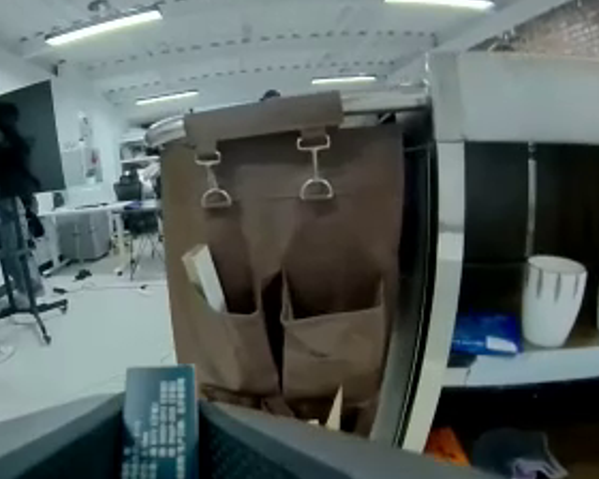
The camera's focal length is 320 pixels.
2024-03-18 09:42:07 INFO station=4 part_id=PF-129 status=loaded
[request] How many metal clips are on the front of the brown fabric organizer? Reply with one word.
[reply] Two
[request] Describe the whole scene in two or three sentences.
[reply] A brown fabric organizer with pockets hangs from a metal rail in a bright room with white walls and ceiling lights. To the right is a shelf holding a white cup-like container and a blue package. In the background on the left are a desk, a chair and a dark stand on a pale floor.
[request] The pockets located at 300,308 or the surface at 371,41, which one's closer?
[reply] the pockets located at 300,308
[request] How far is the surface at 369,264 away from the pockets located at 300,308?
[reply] 3.3 inches
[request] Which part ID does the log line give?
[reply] The log line gives the part ID PF-129.
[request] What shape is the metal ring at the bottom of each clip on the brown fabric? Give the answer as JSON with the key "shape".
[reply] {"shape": "D-shaped"}
